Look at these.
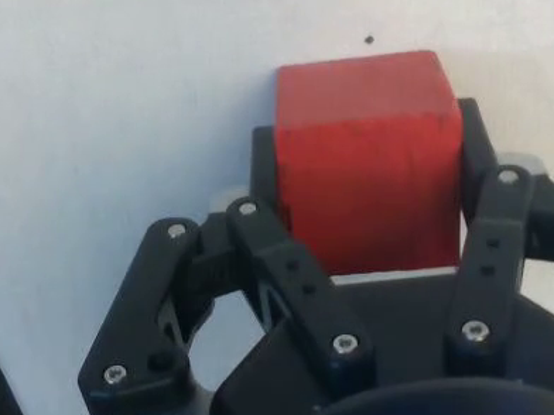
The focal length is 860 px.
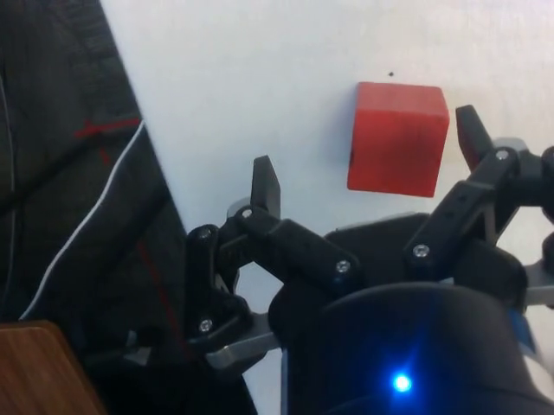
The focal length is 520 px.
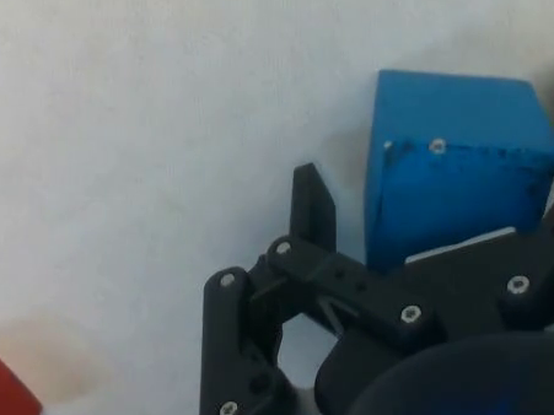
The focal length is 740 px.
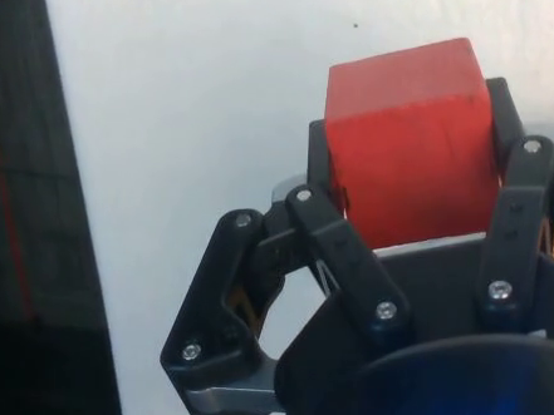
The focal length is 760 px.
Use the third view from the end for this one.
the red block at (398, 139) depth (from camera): 28.2 cm
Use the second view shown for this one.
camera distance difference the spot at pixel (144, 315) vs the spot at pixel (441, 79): 125.2 cm
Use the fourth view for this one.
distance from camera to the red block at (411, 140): 19.7 cm
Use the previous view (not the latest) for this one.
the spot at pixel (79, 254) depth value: 29.6 cm
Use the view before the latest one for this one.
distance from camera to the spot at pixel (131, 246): 29.2 cm
